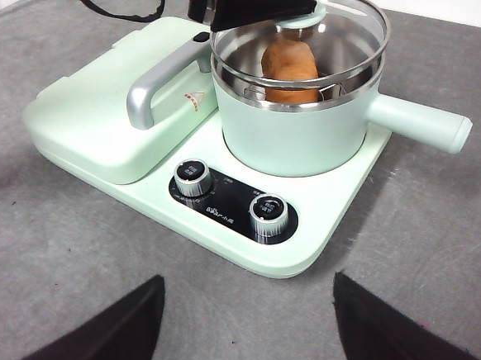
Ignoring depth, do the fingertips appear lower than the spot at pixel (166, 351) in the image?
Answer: No.
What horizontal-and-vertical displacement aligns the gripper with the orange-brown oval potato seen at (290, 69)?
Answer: That's 1.5 in to the right and 2.3 in up.
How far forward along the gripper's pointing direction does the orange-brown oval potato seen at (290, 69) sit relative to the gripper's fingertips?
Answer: Approx. 9.8 in.
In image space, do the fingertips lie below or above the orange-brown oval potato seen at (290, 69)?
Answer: The fingertips appear below the orange-brown oval potato seen at (290, 69) in the photo.
